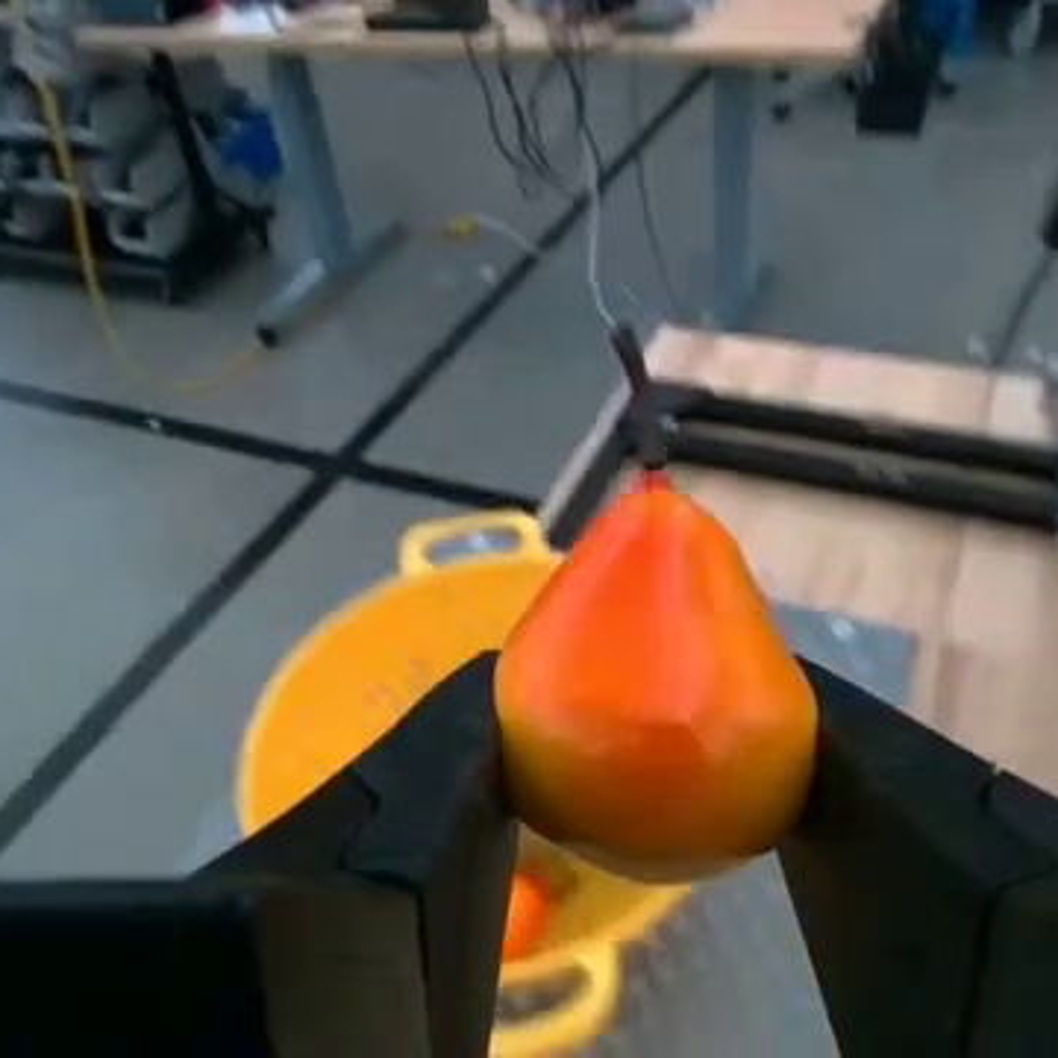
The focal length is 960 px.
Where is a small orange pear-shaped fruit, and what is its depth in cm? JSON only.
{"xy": [656, 706], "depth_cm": 7.6}
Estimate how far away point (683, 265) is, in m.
2.662
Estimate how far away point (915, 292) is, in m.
2.480
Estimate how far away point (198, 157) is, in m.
2.702
